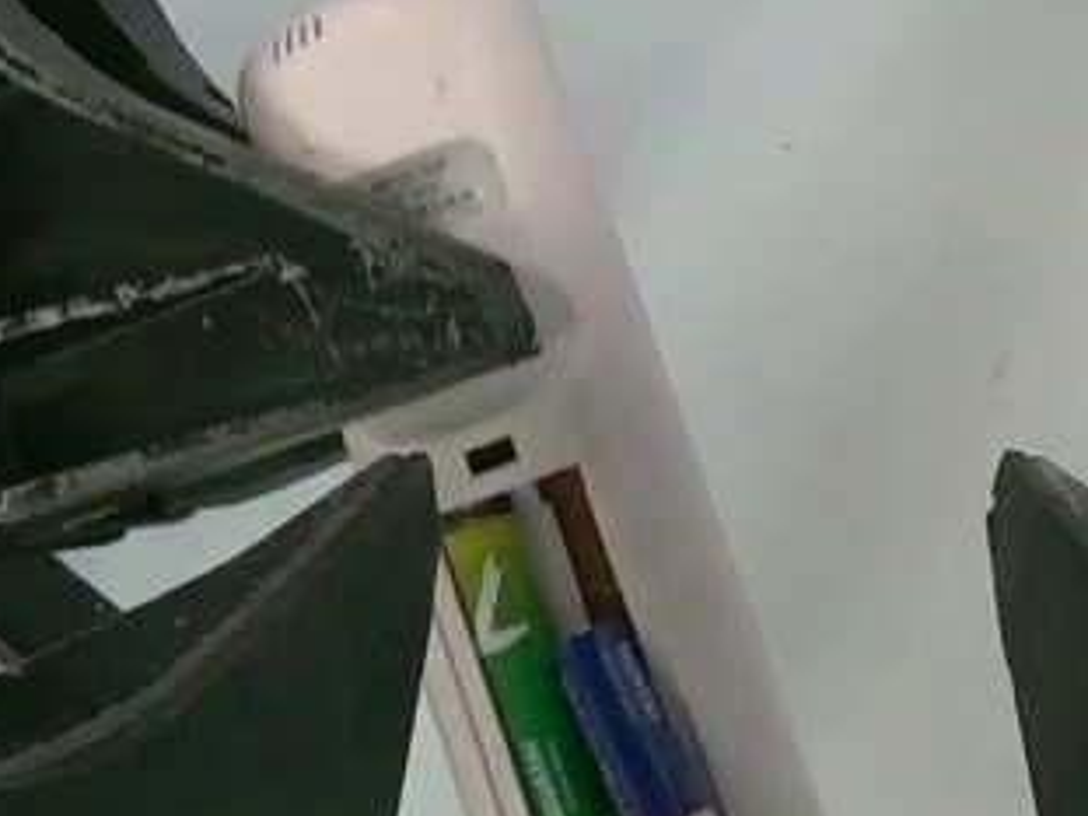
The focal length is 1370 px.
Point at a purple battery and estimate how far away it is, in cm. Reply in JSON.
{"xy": [655, 779], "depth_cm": 17.5}
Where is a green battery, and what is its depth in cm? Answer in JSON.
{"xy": [484, 541], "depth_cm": 18.3}
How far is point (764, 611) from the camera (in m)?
0.45
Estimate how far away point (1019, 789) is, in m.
0.41
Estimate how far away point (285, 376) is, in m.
0.18
